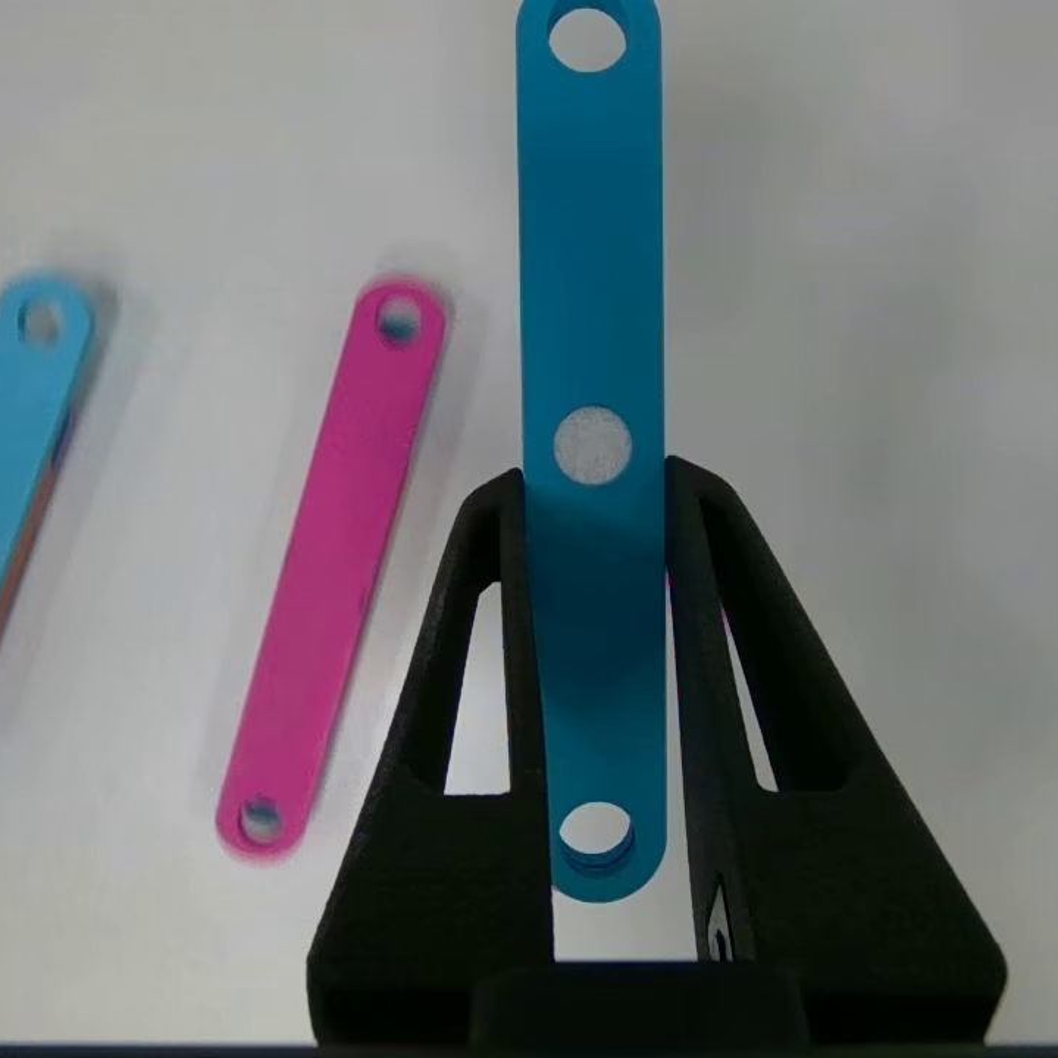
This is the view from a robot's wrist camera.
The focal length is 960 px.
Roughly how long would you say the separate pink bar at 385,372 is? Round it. 5 in
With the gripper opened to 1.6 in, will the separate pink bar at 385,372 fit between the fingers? yes
